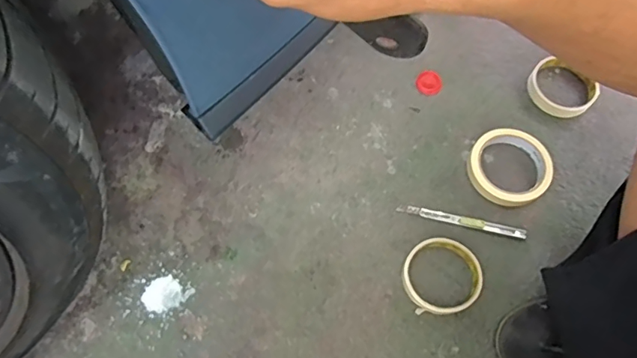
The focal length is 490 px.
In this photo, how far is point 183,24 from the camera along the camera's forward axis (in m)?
0.300

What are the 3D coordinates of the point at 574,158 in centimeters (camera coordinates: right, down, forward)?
(32.8, -2.6, 63.7)

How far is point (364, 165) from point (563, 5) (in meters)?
0.425

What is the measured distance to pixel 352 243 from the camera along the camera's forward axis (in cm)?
58.4

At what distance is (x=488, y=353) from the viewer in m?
0.540

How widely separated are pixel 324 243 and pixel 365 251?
1.92 inches

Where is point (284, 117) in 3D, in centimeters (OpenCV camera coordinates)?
(-4.5, -8.1, 65.1)

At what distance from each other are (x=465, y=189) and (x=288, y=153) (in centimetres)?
22.5

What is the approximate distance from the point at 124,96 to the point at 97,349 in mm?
324

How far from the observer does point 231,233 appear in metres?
0.585

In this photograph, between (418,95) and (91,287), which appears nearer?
(91,287)

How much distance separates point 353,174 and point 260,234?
0.139 metres

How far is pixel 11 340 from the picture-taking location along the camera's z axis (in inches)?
16.89

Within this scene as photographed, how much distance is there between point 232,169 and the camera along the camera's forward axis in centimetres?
61.8

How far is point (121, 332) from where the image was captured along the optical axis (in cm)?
53.8

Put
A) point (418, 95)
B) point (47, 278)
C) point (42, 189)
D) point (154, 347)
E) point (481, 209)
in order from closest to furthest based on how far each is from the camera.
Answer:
point (42, 189) < point (47, 278) < point (154, 347) < point (481, 209) < point (418, 95)

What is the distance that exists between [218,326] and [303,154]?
23.1cm

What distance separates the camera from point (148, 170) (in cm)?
61.6

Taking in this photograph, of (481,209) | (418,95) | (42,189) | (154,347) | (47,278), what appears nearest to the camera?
(42,189)

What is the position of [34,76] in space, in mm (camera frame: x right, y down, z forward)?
(-155, -56, 265)

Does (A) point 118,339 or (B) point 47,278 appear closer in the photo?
(B) point 47,278

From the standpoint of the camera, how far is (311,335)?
1.784 ft

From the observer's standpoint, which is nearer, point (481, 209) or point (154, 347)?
point (154, 347)
